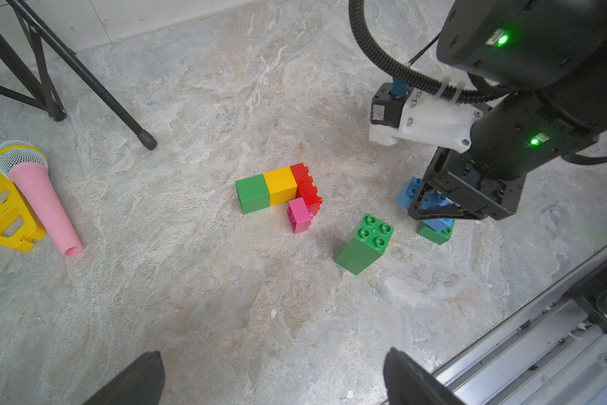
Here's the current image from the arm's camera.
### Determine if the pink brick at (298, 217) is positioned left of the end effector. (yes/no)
no

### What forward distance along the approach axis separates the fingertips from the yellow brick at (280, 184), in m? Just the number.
0.23

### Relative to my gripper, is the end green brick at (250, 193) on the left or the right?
left

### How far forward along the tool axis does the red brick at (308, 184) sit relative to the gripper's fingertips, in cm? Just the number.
23

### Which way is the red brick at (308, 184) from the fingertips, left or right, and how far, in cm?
4 to the right

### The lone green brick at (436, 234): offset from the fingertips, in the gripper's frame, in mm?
198 to the right / 53 down / 192 forward

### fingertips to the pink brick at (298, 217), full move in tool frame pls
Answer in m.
0.03 to the right / 0.04 down / 0.20 forward

